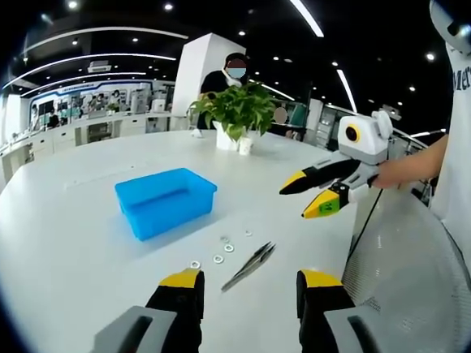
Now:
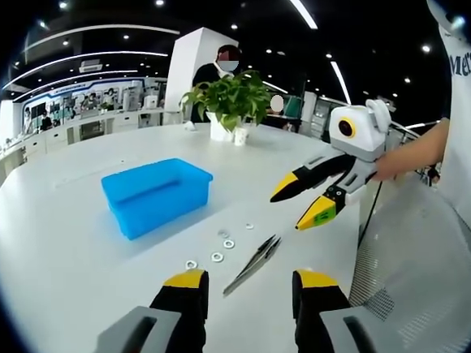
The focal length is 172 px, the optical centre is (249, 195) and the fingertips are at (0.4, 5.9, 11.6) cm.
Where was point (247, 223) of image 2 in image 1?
[246, 230]
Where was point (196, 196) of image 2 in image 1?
[201, 205]
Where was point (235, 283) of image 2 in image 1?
[233, 281]
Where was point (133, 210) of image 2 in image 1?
[144, 215]
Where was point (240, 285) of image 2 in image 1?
[238, 283]
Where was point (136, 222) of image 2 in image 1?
[147, 226]
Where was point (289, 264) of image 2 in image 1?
[282, 268]
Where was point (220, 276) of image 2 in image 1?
[219, 276]
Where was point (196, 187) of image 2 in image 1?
[202, 196]
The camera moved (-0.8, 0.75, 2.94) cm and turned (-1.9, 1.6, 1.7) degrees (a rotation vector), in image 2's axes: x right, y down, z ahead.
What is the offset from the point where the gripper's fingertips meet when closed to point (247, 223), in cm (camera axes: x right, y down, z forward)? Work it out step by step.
In image 1: (246, 230)
Lens distortion: small
Without the rotation = (246, 230) rotated by (1.9, -1.6, -1.7) degrees = (242, 224)
Disparity in x = 242 - 247 = -5 px, too small to triangulate
Estimated depth: about 27.0 cm
Right of the camera = (x - centre x) * depth / focal length = (247 - 249) * 27.0 / 172 = -0.3 cm
Down from the camera = (y - centre y) * depth / focal length = (223 - 195) * 27.0 / 172 = 4.4 cm
Offset = (right, down, depth) - fingertips = (-0.3, 4.4, 27.0) - (0.4, 5.9, 11.6) = (-0.7, -1.5, 15.4) cm
If I closed now, would that point be between the fingertips? no
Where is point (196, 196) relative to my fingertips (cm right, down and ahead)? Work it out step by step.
In image 1: (201, 205)
Lens distortion: small
Without the rotation = (201, 205) rotated by (1.9, -1.6, -1.7) degrees = (196, 201)
Disparity in y = 201 - 196 = 5 px, too small to triangulate
Estimated depth: about 26.8 cm
Right of the camera: about -8.5 cm
Down from the camera: about 0.3 cm
Offset = (right, down, depth) - fingertips = (-8.5, 0.3, 26.8) - (0.4, 5.9, 11.6) = (-8.9, -5.6, 15.2) cm
If I closed now, would that point be between the fingertips? no
